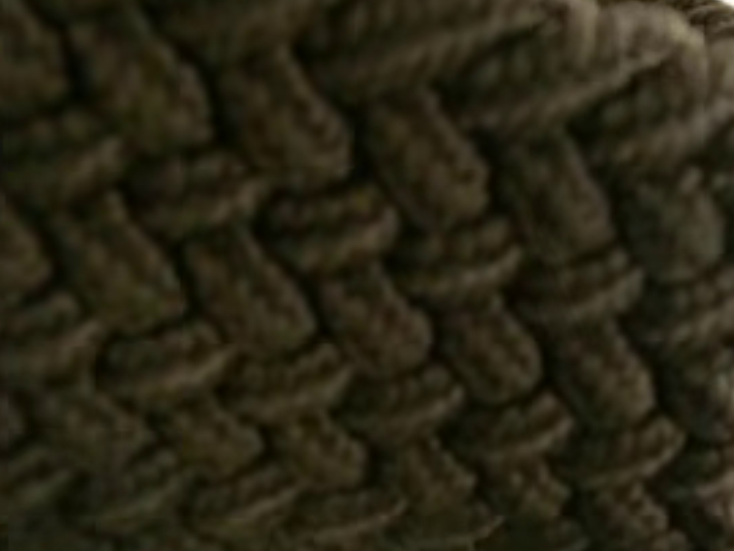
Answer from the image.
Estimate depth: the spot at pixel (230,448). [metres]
Approximately 0.058 metres.
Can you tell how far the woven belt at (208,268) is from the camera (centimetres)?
Approximately 5.6 centimetres.
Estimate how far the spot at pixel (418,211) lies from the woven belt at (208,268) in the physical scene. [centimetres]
Approximately 1.1 centimetres.
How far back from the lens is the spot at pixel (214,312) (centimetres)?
Approximately 5.6 centimetres.
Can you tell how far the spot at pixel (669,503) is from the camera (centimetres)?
Approximately 5.7 centimetres.
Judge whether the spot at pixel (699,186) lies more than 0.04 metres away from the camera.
Yes.
